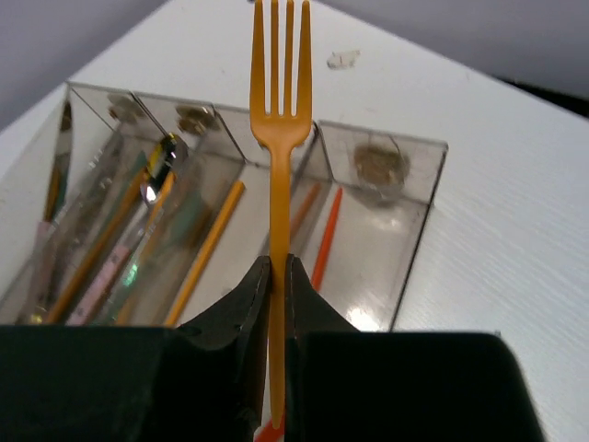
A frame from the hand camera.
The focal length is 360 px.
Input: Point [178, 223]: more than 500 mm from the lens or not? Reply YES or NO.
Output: NO
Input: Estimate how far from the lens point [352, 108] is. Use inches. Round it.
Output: 12 in
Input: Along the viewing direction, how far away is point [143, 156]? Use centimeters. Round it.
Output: 33 cm
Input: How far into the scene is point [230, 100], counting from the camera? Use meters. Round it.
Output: 0.35 m
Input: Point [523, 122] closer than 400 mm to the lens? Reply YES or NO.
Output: YES
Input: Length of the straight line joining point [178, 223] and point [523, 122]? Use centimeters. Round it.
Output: 26 cm
